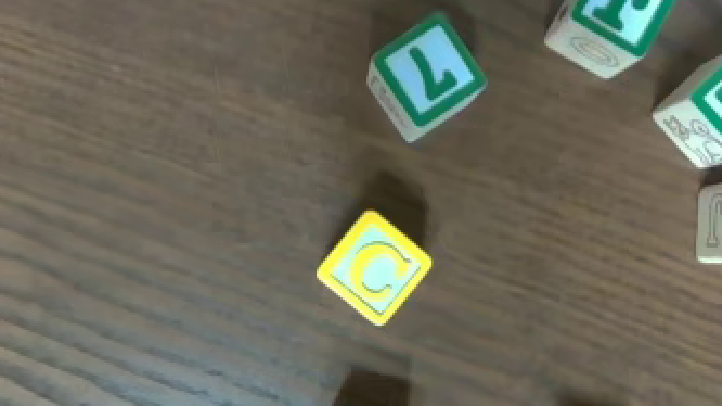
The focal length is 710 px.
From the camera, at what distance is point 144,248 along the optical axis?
268 millimetres

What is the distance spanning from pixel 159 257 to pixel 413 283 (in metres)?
0.099

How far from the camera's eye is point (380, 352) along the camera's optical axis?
0.269 m

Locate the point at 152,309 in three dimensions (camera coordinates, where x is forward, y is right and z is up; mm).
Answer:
(266, -80, -41)

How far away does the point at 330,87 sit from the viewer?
0.277m

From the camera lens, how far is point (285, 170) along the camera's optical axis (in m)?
0.273

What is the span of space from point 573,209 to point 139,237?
0.552ft

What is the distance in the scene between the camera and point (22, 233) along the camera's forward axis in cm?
26.7

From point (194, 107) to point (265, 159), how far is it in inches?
1.33

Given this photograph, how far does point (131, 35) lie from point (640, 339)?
0.230 metres

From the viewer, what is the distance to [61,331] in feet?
0.865

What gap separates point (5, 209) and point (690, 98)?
255 mm

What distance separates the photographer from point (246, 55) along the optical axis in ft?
0.908

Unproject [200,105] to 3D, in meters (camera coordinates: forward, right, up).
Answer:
(0.274, -0.062, 0.037)

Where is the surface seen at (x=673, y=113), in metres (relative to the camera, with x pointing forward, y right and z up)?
(0.267, 0.116, 0.033)

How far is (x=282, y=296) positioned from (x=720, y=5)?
207mm

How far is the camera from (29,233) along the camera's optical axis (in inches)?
10.50

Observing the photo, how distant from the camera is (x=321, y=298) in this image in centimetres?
26.9
